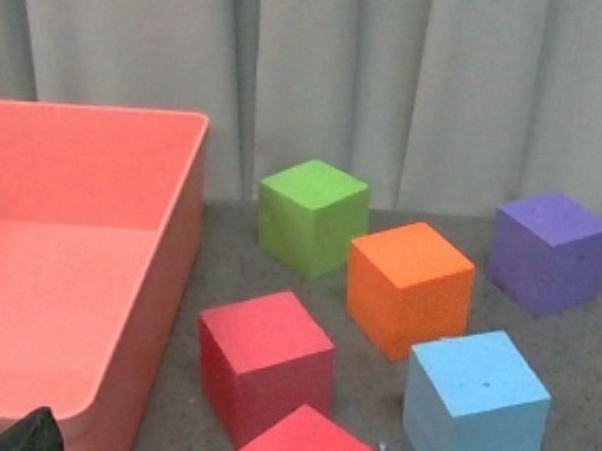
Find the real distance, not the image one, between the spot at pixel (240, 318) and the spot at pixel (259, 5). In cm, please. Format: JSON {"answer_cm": 28.7}
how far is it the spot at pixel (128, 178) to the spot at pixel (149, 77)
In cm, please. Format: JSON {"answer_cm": 9.2}
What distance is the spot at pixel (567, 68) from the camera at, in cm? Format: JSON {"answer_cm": 67.3}
